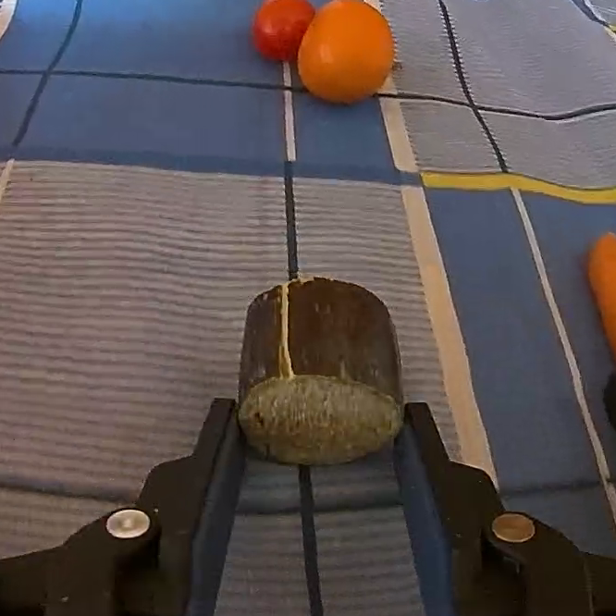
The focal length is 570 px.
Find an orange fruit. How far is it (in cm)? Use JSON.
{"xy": [345, 58], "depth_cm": 18.8}
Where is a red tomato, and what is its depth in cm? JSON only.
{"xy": [277, 30], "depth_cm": 20.8}
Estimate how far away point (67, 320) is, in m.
0.134
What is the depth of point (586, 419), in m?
0.137
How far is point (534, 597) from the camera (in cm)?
6.2
